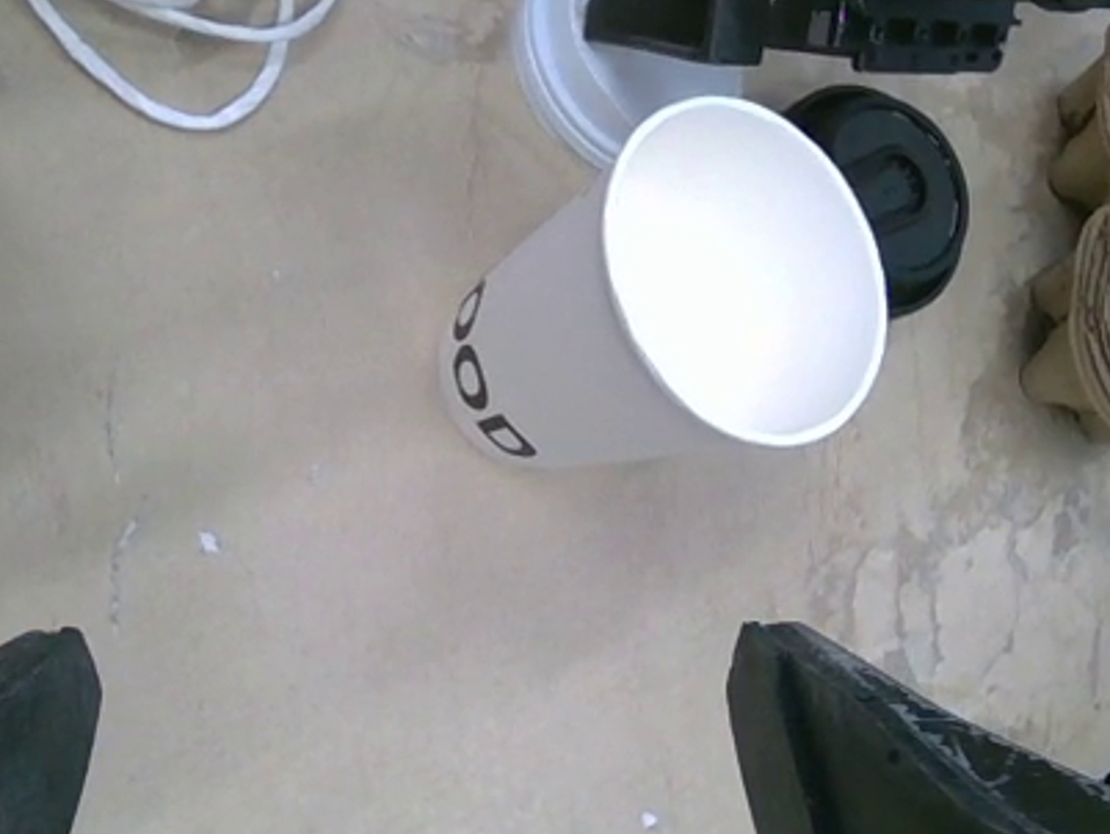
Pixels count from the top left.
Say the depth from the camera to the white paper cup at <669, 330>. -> roughly 0.278 meters
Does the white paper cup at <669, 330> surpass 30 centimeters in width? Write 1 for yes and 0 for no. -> 0
